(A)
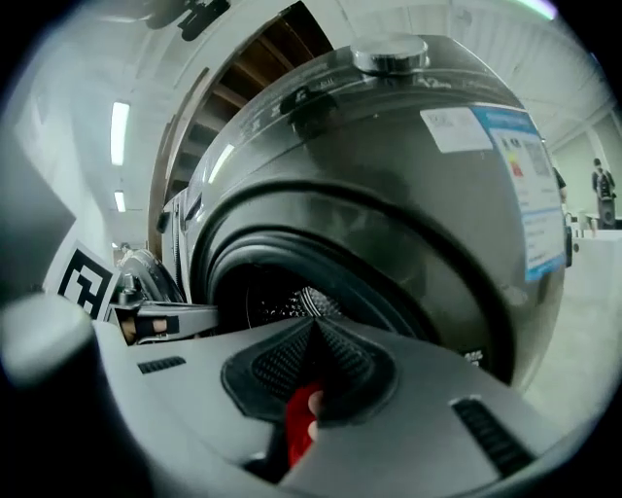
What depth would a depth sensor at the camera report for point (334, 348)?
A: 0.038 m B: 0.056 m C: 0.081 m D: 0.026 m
C
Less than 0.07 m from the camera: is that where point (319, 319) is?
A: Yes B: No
B
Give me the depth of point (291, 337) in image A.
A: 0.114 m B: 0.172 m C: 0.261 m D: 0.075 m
D
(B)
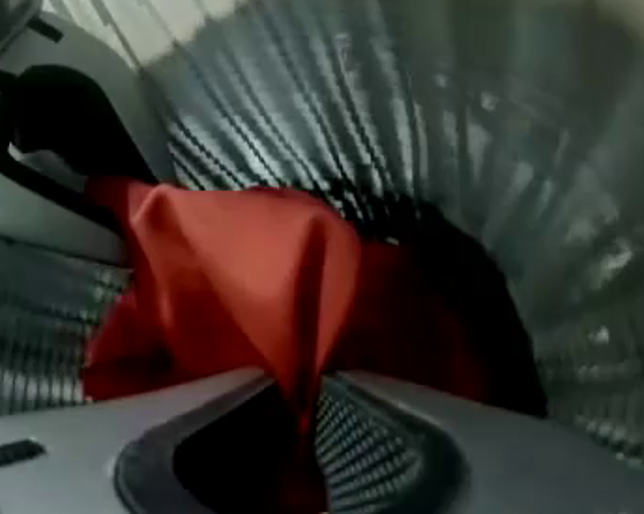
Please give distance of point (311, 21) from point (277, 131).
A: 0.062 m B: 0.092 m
B
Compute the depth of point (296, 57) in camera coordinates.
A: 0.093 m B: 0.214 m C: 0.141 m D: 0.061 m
C
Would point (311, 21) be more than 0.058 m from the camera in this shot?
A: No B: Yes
B
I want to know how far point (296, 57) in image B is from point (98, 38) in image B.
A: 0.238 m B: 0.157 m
B
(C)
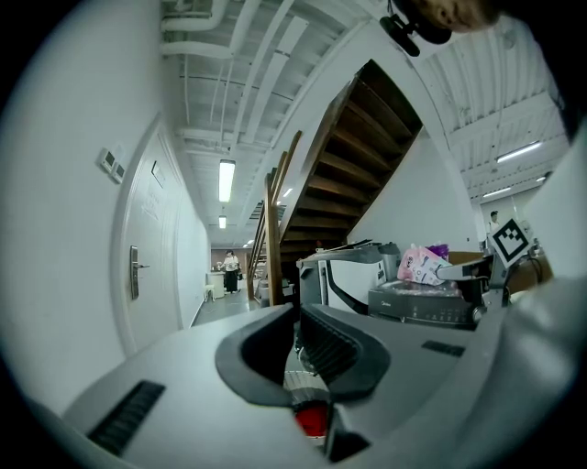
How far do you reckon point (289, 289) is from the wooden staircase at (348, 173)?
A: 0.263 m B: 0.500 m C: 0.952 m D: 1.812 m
D
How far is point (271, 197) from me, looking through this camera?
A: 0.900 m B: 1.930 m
B
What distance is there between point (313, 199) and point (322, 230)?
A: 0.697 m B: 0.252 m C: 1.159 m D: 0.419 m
A
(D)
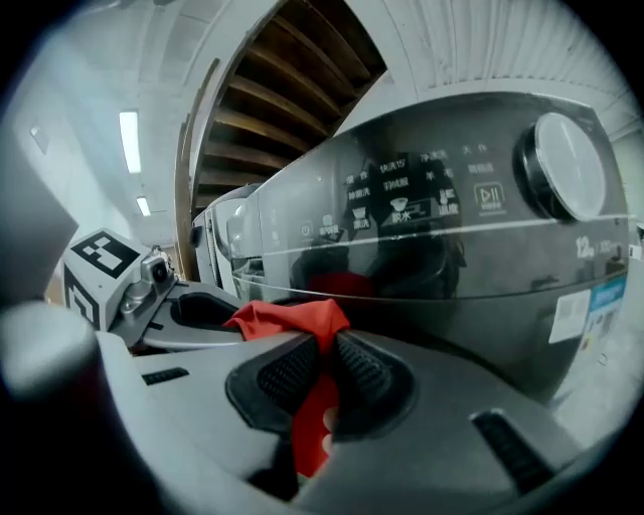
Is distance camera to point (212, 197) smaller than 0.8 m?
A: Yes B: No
B
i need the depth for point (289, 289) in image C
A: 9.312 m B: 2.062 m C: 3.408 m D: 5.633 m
B
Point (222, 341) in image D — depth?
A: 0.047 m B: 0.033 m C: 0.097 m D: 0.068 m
C
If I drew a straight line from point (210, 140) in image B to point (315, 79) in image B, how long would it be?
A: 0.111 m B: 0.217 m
A
